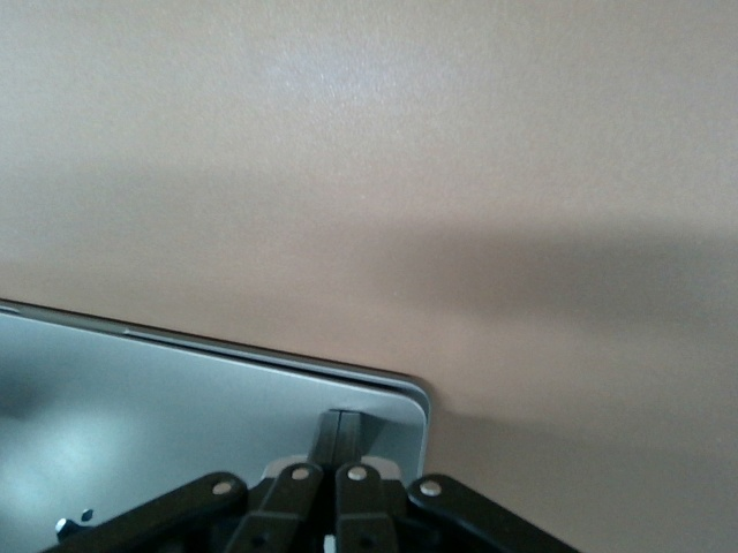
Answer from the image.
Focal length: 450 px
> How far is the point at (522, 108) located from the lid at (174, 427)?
In the real scene, the point at (522, 108) and the lid at (174, 427) are separated by 0.181 metres, point to point.
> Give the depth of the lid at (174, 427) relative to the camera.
Judging by eye, the lid at (174, 427) is 0.186 metres from the camera.
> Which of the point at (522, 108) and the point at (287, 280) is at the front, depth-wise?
Comparing how far the point at (522, 108) and the point at (287, 280) are from the camera, the nearer is the point at (522, 108).
